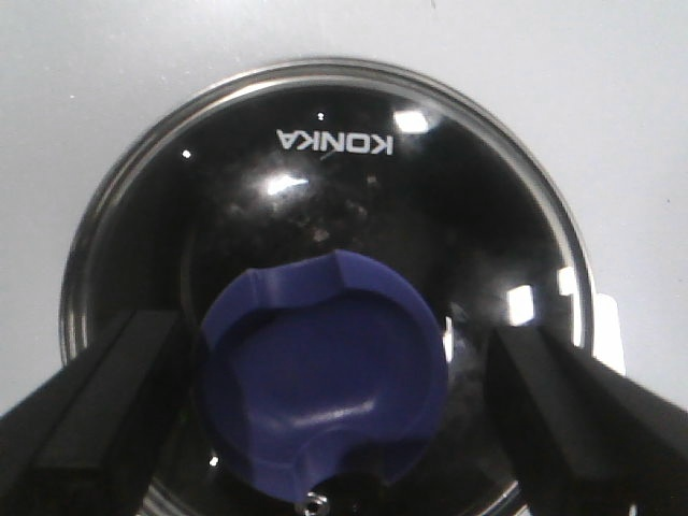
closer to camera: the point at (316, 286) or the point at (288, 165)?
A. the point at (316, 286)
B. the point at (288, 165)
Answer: A. the point at (316, 286)
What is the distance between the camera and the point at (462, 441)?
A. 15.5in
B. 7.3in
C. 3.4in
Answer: B. 7.3in
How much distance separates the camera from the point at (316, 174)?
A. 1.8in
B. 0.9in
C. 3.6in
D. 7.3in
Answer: D. 7.3in
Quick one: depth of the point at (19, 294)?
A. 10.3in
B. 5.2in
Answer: A. 10.3in
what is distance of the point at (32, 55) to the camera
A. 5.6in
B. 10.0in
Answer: B. 10.0in
